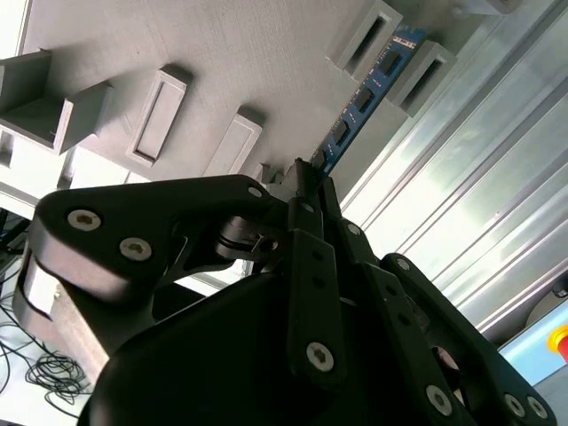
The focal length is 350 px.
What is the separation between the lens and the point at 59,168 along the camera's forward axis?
0.237 meters

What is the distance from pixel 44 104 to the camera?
0.203 metres

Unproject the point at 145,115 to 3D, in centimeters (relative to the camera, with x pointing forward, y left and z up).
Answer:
(19.9, 7.8, 5.3)

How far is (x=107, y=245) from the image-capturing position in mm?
73

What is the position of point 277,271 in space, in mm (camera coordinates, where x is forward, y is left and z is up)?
(96, 2, -17)

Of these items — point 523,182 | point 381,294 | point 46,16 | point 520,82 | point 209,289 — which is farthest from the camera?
point 209,289

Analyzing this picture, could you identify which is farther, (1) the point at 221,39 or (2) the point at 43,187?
(2) the point at 43,187

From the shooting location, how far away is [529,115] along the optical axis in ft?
0.704

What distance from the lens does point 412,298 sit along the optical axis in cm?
11.0

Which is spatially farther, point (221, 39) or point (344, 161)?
point (344, 161)

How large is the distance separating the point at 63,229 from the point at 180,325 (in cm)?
3.1

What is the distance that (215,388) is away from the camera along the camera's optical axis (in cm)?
5.9

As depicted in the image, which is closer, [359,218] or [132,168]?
[132,168]

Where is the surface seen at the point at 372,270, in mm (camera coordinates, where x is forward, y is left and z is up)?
(101, -26, -17)

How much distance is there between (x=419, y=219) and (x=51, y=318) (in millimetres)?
233

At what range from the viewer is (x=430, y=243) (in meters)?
0.265

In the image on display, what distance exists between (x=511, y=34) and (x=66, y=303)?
0.783 feet

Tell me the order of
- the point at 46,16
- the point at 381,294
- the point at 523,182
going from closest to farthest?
the point at 381,294 → the point at 46,16 → the point at 523,182

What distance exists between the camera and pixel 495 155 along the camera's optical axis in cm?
22.8

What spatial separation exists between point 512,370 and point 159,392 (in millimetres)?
91

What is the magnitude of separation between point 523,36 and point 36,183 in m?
0.319

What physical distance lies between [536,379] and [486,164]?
7.85 inches

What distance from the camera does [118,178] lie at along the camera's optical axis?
0.791 ft
